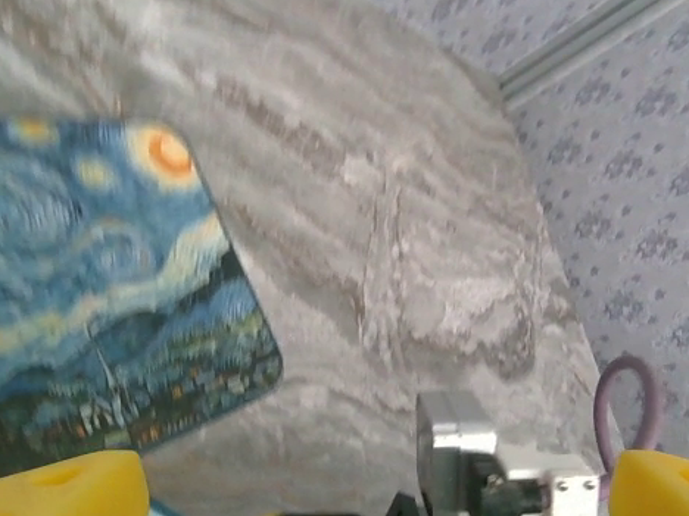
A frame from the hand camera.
The range from the camera to pixel (11,452) is 16.8 centimeters.
The range from the camera to pixel (86,55) is 32.8 centimeters.
The range from the camera to pixel (109,80) is 33.2 centimeters.
The camera depth at pixel (418,33) is 67.3 centimeters.
Between pixel (19,452) and pixel (467,280), the one that comes first in depth is pixel (19,452).
The distance from the camera to pixel (205,450) is 29.2 centimeters.
The real-world distance between pixel (86,55) and pixel (467,280) is approximately 36.0 centimeters.
